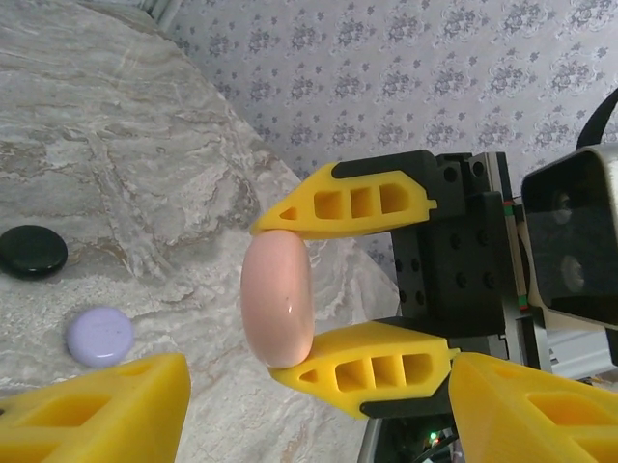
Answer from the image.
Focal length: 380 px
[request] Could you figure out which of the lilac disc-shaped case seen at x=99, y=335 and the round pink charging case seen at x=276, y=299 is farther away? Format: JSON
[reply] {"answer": "lilac disc-shaped case"}
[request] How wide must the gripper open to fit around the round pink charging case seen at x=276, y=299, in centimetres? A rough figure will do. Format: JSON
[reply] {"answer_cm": 2}
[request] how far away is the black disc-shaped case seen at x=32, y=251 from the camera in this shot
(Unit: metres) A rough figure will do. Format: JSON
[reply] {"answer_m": 0.30}
